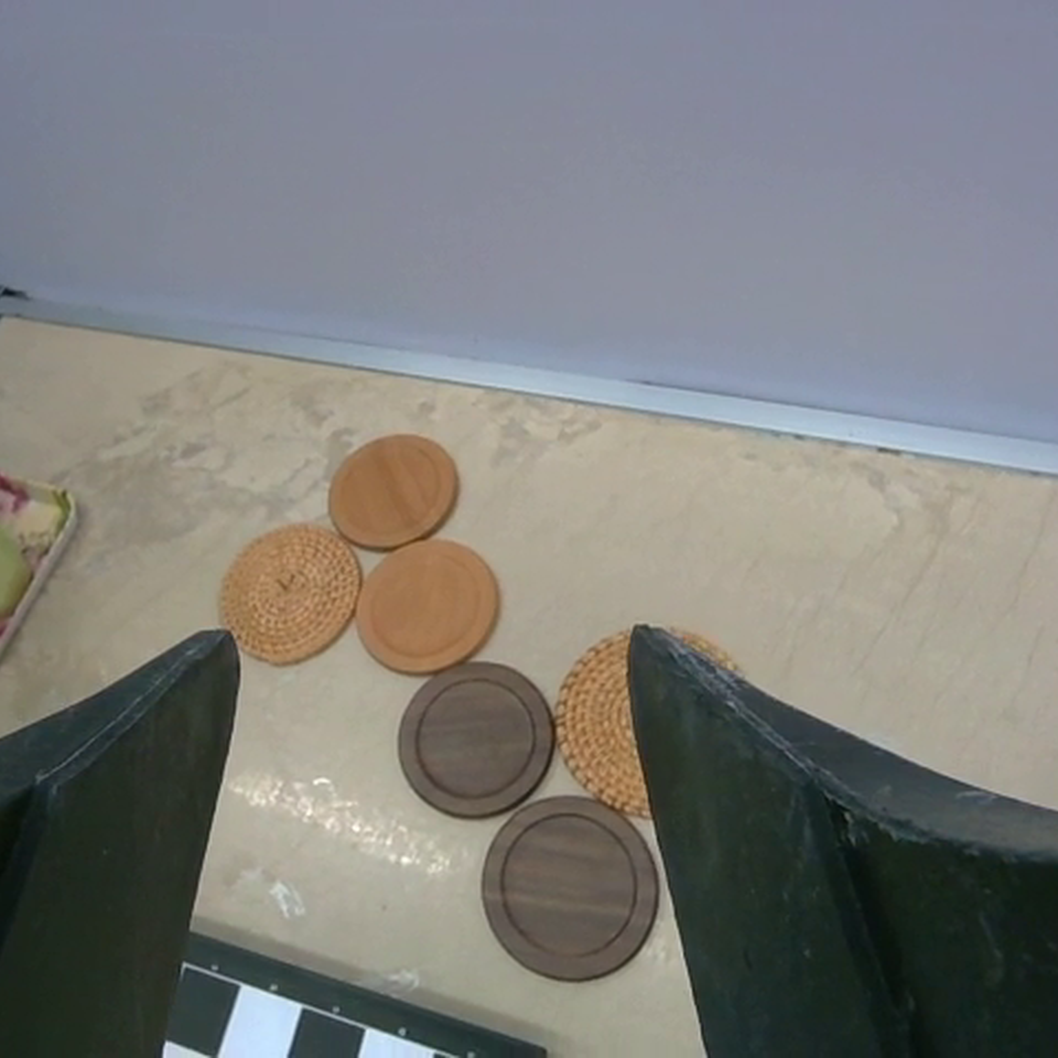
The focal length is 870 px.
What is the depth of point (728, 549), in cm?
51.6
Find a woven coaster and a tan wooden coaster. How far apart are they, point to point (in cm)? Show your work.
Woven coaster: at (294, 583), depth ~ 57.3 cm
Tan wooden coaster: at (397, 486), depth ~ 58.8 cm
Gap across the image ~ 9.4 cm
Depth gap = 58.8 - 57.3 = 1.5 cm
Total distance = sqrt(gap across the image**2 + depth gap**2) = sqrt(9.4**2 + 1.5**2) = 9.5 cm
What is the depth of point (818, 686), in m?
0.47
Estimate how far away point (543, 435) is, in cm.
58.7
